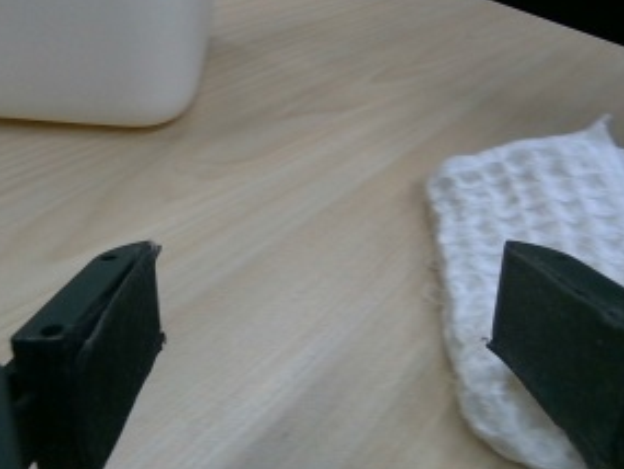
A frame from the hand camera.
The distance from the camera to pixel 555,386 is 8.0cm.
The distance from the camera to pixel 430,193 is 23.3cm.
The distance from the camera to pixel 506,448 is 15.3cm.
The distance from the camera to pixel 522,145 is 21.7cm.
The distance from the camera to pixel 622,220 is 18.4cm.
The distance from the camera to pixel 522,362 is 8.8cm.
Looking through the camera, pixel 3,5 is about 20.3cm away.
